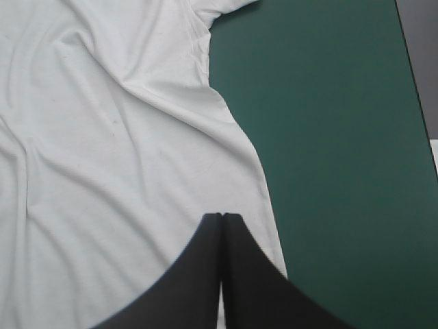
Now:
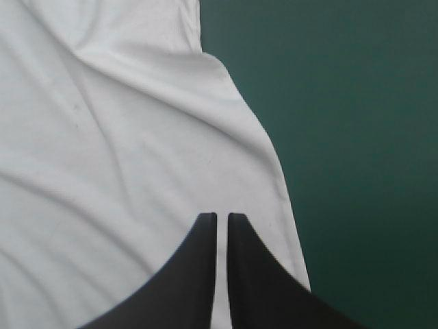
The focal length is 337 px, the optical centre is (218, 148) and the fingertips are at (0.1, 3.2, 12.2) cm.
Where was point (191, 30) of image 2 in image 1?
[202, 73]
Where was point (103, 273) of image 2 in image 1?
[117, 249]
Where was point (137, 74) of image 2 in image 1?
[163, 100]
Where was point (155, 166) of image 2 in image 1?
[167, 167]
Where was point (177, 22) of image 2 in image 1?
[193, 69]
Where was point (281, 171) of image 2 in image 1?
[264, 176]
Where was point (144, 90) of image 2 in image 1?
[166, 110]
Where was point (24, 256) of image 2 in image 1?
[55, 230]
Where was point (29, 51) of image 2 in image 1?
[87, 82]
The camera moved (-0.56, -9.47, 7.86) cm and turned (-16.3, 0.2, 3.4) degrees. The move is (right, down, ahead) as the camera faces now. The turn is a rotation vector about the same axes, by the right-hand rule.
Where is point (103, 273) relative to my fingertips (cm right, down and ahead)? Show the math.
Same point in image 1: (117, 249)
Lens distortion: small
Corrected for the turn = (117, 249) rotated by (16.3, -0.2, -3.4) degrees = (123, 156)
Shift in y = 156 − 273 = -117 px
Pixels from centre = 156 − 148 = 8 px
Depth = (focal length × move down − pixels from centre × move ahead) / shift = (337 × (-9.47) − 8 × 7.86) / (-117) = (-3191.39 − 62.88) / (-117) = -3254.27 / (-117) = 27.8 cm
Right of the camera ≈ -9.3 cm
Down from the camera ≈ 10.2 cm
From the fingertips = (right, down, depth) − fingertips = (-9.3, 10.2, 27.8) − (0.1, 3.2, 12.2) = (-9.4, 7.0, 15.6) cm
Between the fingers? no
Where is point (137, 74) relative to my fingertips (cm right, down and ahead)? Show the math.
Same point in image 1: (163, 100)
Lens distortion: small
Corrected for the turn = (163, 100) rotated by (16.3, -0.2, -3.4) degrees = (151, -1)
Shift in y = -1 − 74 = -75 px
Pixels from centre = -1 − 148 = -149 px
Depth = (focal length × move down − pixels from centre × move ahead) / shift = (337 × (-9.47) − (-149) × 7.86) / (-75) = (-3191.39 − (-1171.14)) / (-75) = -2020.25 / (-75) = 26.9 cm
Right of the camera = (x − centre x) × depth / focal length = (137 − 218) × 26.9 / 337 = -6.5 cm
Down from the camera = (y − centre y) × depth / focal length = (74 − 148) × 26.9 / 337 = -5.9 cm
From the fingertips = (right, down, depth) − fingertips = (-6.5, -5.9, 26.9) − (0.1, 3.2, 12.2) = (-6.6, -9.1, 14.7) cm
Between the fingers? no
